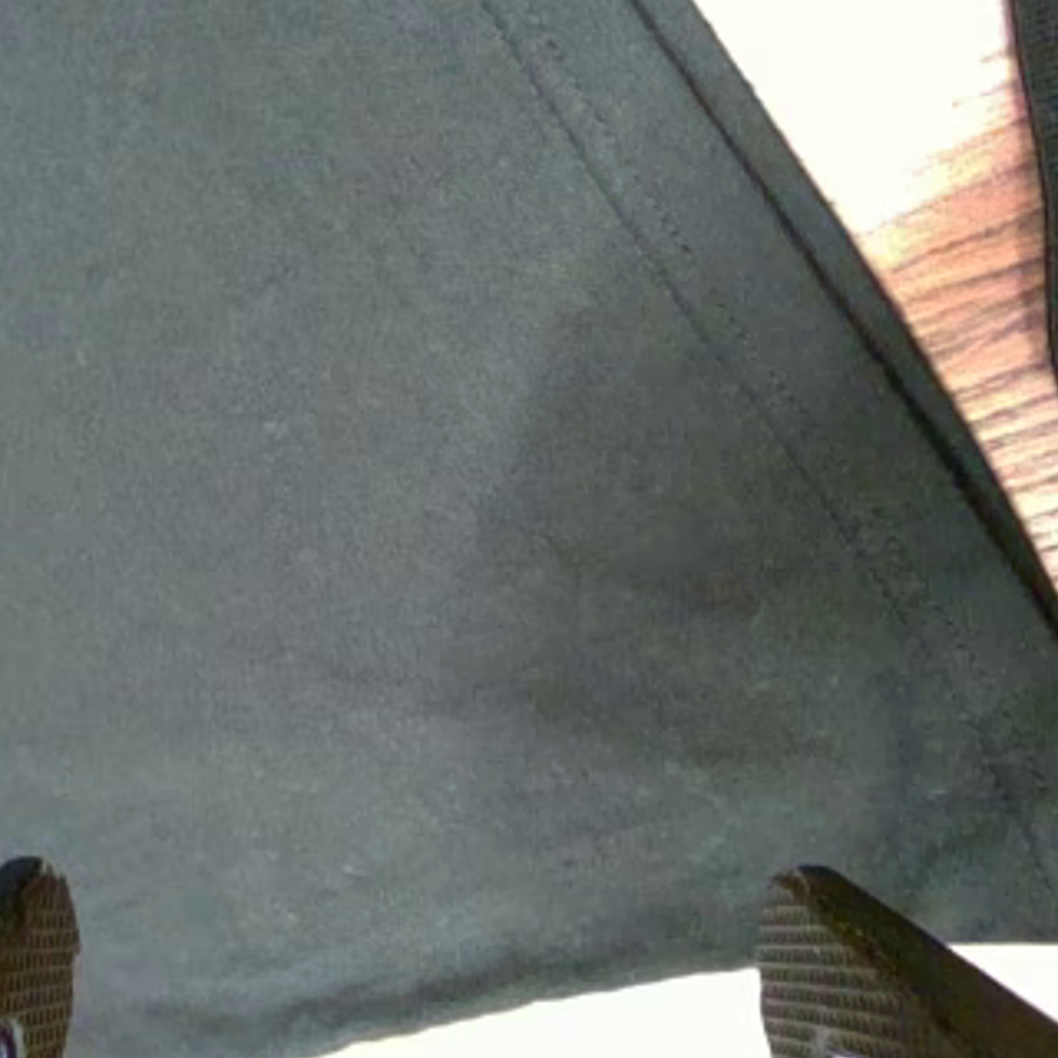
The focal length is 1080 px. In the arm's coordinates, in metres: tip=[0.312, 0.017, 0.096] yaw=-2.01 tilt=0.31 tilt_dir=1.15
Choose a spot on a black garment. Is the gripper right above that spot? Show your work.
Black garment: pixel (163, 428)
Going straight down, the gripper lands at: (604, 487)
Error right in the picture ≈ -0.087 m
Error up in the picture ≈ 0.000 m
Picture right, in the arm's axes = (cos(yaw), sin(yaw)) = (cos(-2.01), sin(-2.01)) = (-0.425, -0.905)
Picture up, in the arm's axes = (-sin(yaw), cos(yaw)) = (0.905, -0.425)
Move = error right × picture right + error up × picture up = -0.087 × (-0.425, -0.905) + 0.000 × (0.905, -0.425) = (0.037, 0.079) m
New position = tip + move = (0.312, 0.017) + (0.037, 0.079) = (0.349, 0.096) m
Length of the move = √(0.037² + 0.079²) = 0.087 m
Lined up (within 0.02 m)? 0.087 ≥ 0.02, so no
